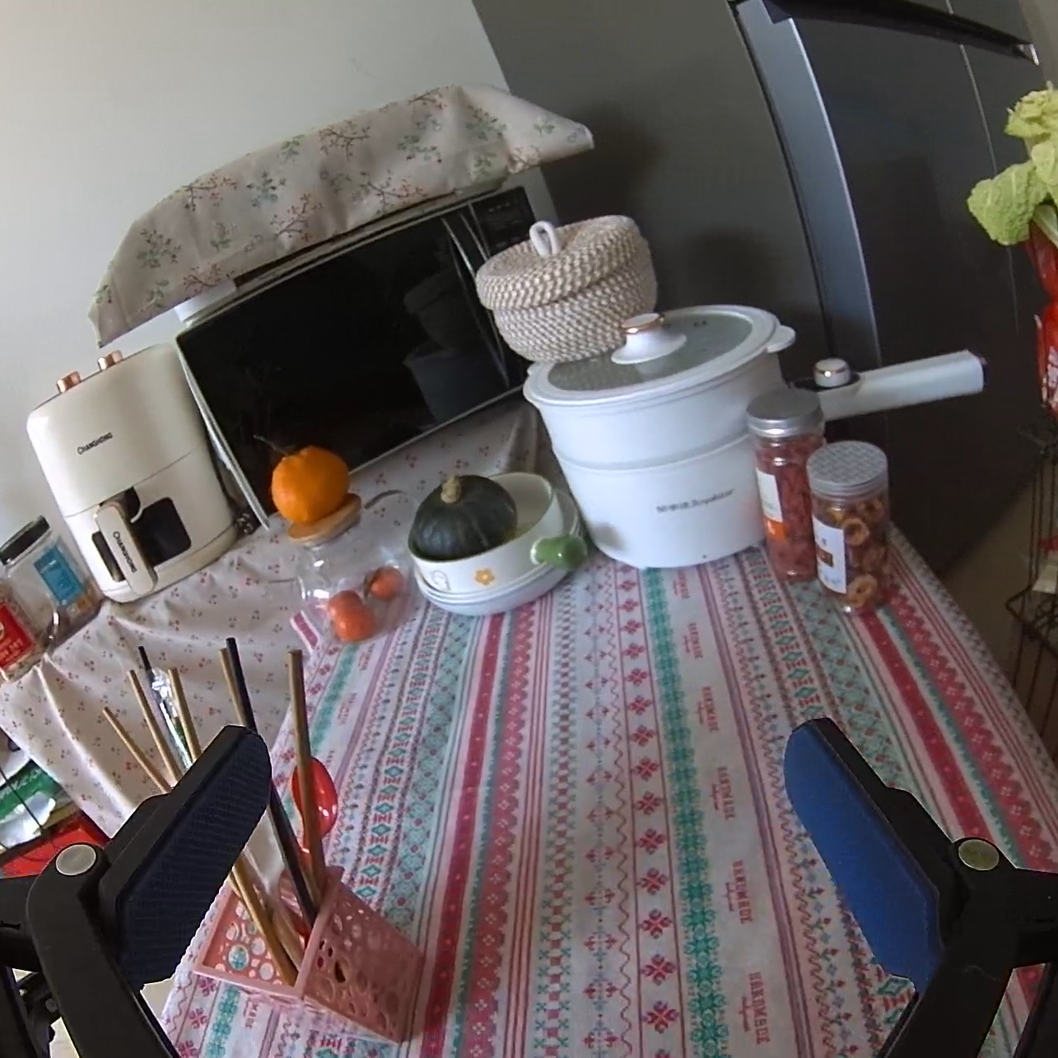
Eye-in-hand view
true width of the dark green squash located at column 468, row 517 = 10.0 centimeters.
the dark green squash located at column 468, row 517 or the pink perforated holder located at column 357, row 967 in front = The pink perforated holder.
distance camera to the wooden chopstick located at column 307, row 803 = 25.3 centimeters.
the microwave located at column 357, row 346 z distance from camera = 66.9 centimeters.
the dark green squash located at column 468, row 517 distance from the pink perforated holder located at column 357, row 967 = 40.0 centimeters.
